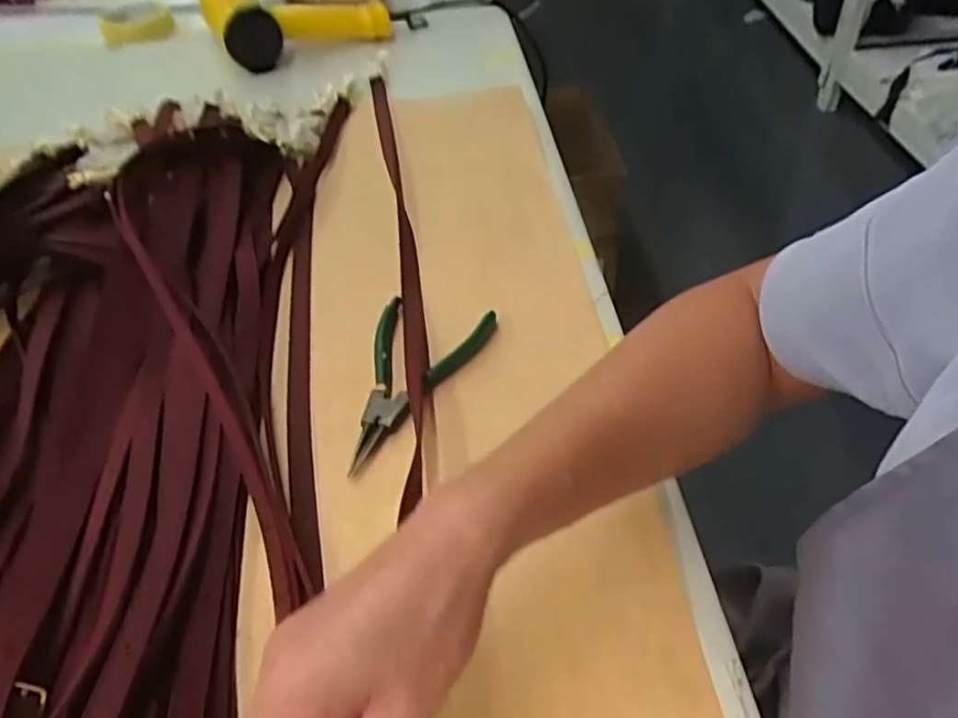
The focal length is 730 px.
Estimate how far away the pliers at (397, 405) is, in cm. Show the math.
Opposite edges: (497, 320), (348, 472)
Physical size parallel to the image plane ≈ 15.2 cm
Size in pixels = √((497 − 348)² + (472 − 320)²) = 213 px
Depth = focal length × physical size ÷ size in pixels = 730 × 15.2 ÷ 213 = 52.1 cm
